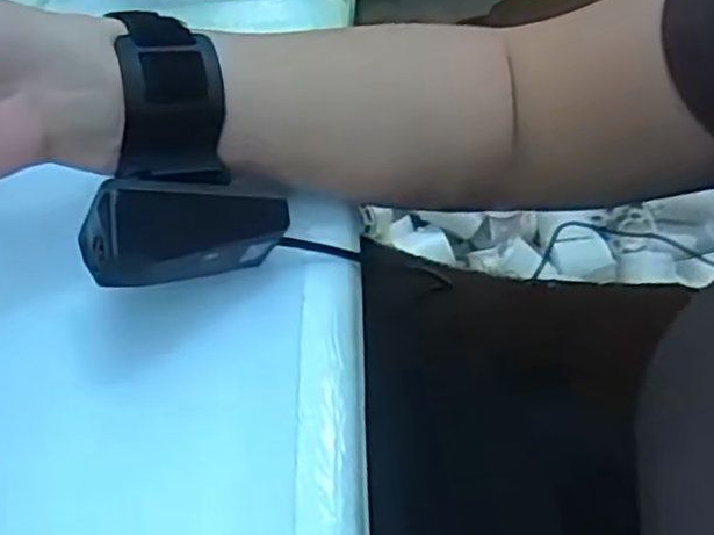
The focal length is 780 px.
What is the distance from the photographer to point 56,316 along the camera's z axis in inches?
10.93

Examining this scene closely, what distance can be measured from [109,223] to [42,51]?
5.9 cm

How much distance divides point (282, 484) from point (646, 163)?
17.5 cm

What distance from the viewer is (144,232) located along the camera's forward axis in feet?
0.785

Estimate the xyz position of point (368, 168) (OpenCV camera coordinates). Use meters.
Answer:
(0.004, -0.039, 0.303)

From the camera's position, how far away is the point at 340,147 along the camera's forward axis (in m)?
0.298

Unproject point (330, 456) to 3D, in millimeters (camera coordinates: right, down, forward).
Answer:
(-10, 61, 265)

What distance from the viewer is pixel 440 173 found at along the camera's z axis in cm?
31.1

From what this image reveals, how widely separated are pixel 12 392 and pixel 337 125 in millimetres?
154

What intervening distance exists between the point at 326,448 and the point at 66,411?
8.8cm

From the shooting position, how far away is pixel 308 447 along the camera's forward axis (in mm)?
264

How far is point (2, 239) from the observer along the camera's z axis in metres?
0.295

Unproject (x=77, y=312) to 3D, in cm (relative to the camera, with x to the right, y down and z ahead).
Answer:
(-10.4, 1.7, 27.8)

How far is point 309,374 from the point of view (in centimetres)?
27.7

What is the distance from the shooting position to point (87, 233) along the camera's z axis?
0.246 m

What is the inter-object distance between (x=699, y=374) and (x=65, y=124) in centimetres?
20.4

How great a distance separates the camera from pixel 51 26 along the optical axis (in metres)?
0.232
